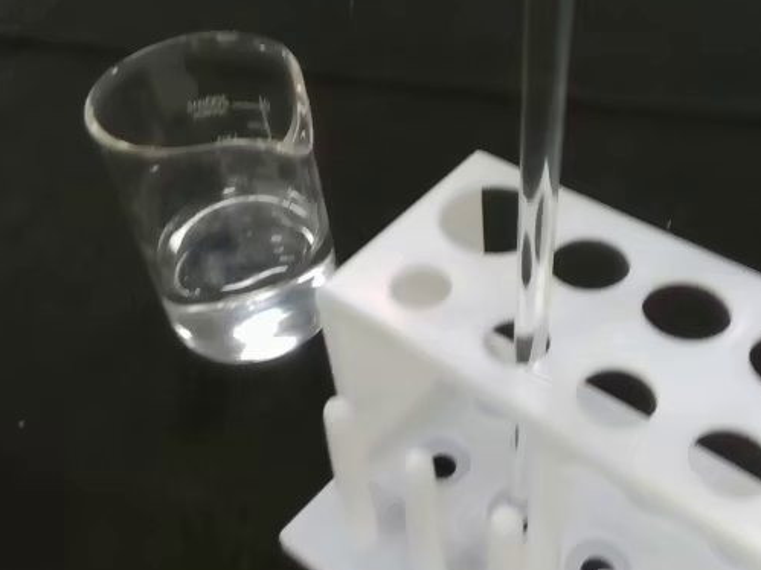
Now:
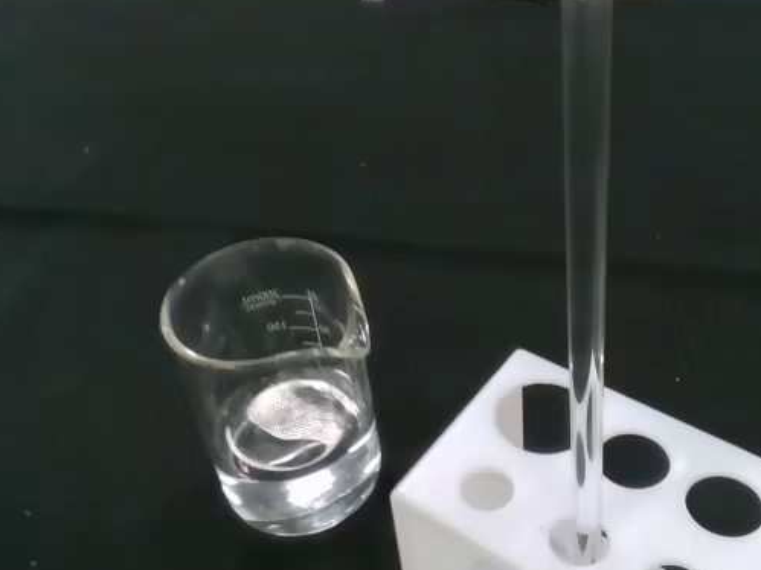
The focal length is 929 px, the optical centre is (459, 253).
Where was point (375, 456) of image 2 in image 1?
hidden
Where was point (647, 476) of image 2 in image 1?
[603, 281]
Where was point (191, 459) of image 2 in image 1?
[136, 285]
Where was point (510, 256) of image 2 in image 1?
[500, 99]
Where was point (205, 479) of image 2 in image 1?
[149, 304]
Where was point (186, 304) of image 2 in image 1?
[119, 97]
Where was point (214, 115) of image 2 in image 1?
out of view
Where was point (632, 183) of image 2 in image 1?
[641, 29]
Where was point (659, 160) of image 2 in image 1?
[673, 7]
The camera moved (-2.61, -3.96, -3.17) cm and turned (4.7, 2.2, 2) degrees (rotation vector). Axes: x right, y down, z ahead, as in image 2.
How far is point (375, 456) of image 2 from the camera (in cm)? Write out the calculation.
In image 1: hidden, so can't triangulate
Depth ~ 37.5 cm
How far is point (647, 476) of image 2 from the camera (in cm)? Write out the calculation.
In image 1: (603, 281)
Lens distortion: small
With the camera's turn undone = (603, 281) rotated by (-4.7, -2.2, -2) degrees = (570, 353)
Shift in y = 353 - 476 = -123 px
Pixels from centre = 353 - 253 = 100 px
Depth = (focal length * move down - pixels from centre * move ahead) / shift = (929 * (-3.96) - 100 * (-3.17)) / (-123) = (-3678.84 - (-317)) / (-123) = -3361.84 / (-123) = 27.3 cm
